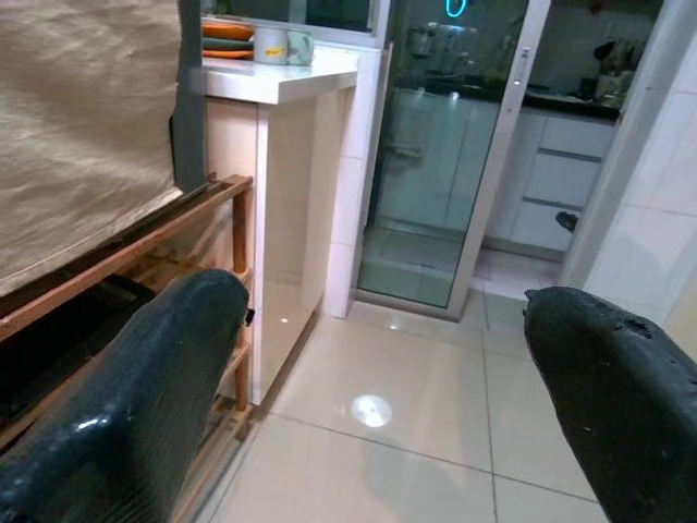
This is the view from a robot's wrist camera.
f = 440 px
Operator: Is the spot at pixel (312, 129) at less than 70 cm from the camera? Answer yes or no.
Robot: no
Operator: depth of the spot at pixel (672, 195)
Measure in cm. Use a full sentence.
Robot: Seen from the camera, the spot at pixel (672, 195) lies at a depth of 105.9 cm.
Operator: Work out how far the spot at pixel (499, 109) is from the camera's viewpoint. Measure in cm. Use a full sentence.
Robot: The depth of the spot at pixel (499, 109) is 124.0 cm.
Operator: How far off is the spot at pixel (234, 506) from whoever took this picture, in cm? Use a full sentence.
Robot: Measured from the camera, the spot at pixel (234, 506) is 86.4 cm away.
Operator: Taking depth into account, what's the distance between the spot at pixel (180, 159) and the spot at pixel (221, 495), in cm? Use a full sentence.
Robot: The actual distance between the spot at pixel (180, 159) and the spot at pixel (221, 495) is close to 68.3 cm.
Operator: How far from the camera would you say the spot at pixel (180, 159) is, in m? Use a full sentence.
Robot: From the lens, the spot at pixel (180, 159) is about 0.562 m away.
